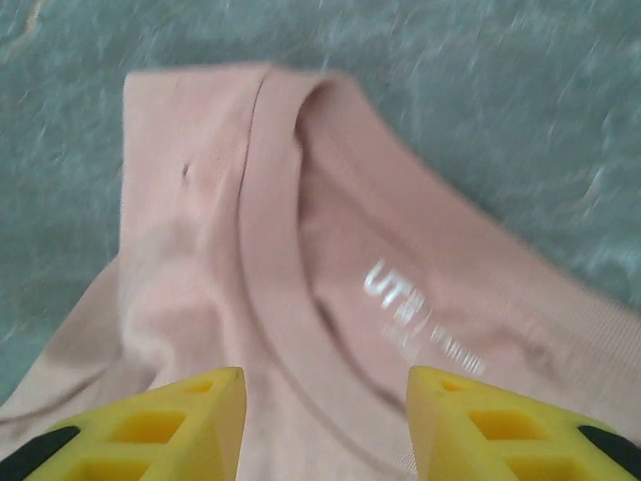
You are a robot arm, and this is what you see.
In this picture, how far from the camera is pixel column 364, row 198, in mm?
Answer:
roughly 156 mm
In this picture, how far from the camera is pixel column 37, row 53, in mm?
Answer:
roughly 222 mm
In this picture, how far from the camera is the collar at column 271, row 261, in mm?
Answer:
roughly 160 mm
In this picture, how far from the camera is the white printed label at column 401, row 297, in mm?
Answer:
roughly 152 mm
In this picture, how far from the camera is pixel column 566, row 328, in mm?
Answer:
roughly 139 mm
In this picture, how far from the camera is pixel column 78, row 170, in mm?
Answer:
roughly 217 mm
